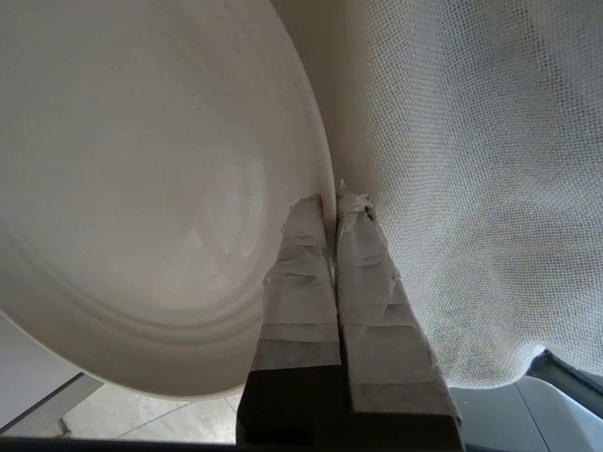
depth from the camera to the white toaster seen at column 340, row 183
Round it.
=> not in view
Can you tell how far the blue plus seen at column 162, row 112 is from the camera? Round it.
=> blue plus not visible
